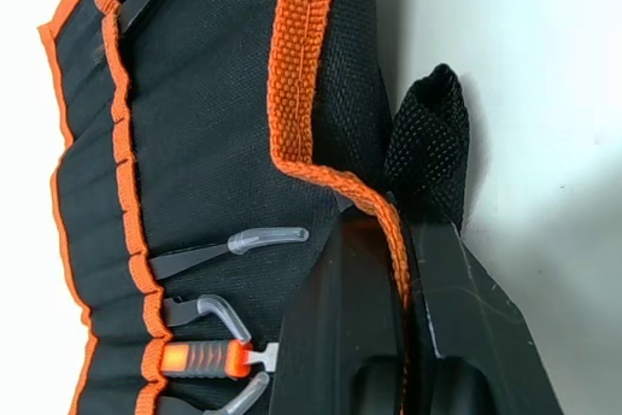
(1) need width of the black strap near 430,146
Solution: 1.4cm
